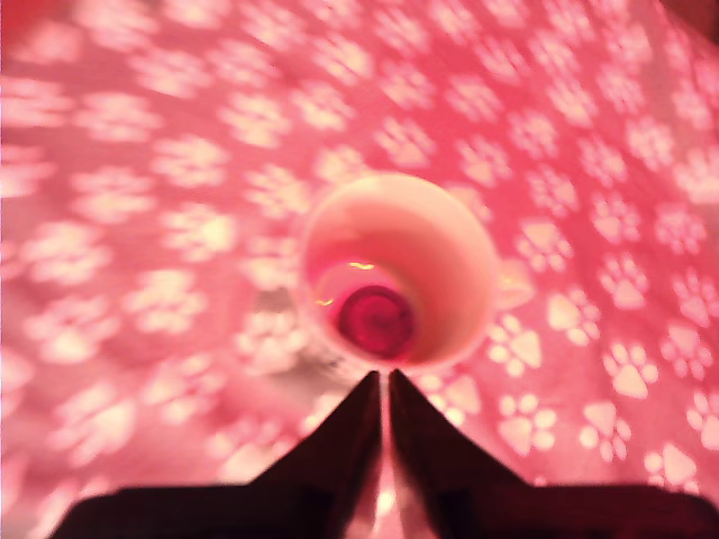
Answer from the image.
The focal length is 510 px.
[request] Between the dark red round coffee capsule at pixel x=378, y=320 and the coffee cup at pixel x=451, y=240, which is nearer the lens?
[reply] the coffee cup
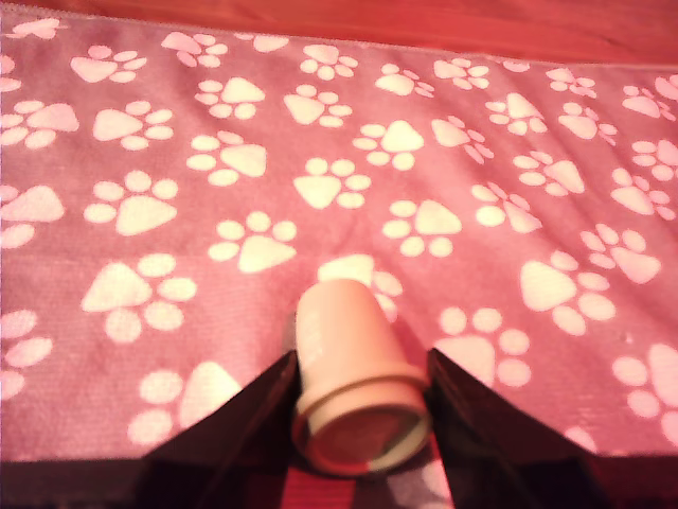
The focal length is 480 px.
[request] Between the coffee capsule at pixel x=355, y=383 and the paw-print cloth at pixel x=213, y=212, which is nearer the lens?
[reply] the coffee capsule
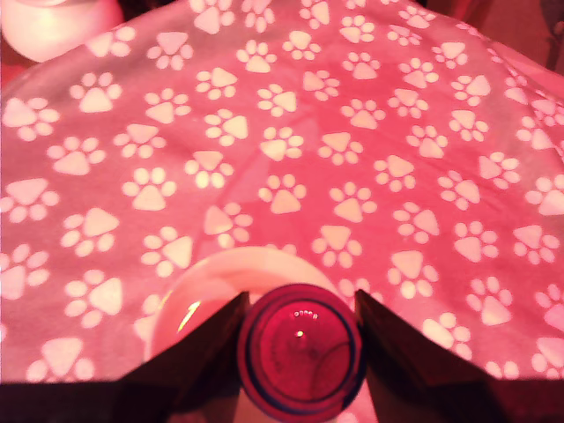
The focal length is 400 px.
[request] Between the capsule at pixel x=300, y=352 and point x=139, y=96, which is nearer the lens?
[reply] the capsule at pixel x=300, y=352
